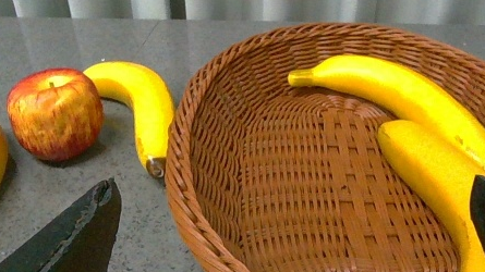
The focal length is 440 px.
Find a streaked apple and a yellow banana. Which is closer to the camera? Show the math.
Streaked apple: pixel (53, 104), depth ≈ 32.7 cm
Yellow banana: pixel (395, 86), depth ≈ 37.4 cm
Compare the depths: 32.7 < 37.4
Answer: streaked apple
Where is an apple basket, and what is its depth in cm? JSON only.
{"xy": [293, 213], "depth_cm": 29.0}
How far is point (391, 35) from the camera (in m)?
0.41
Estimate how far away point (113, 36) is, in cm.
58.4
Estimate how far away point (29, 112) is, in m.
0.33
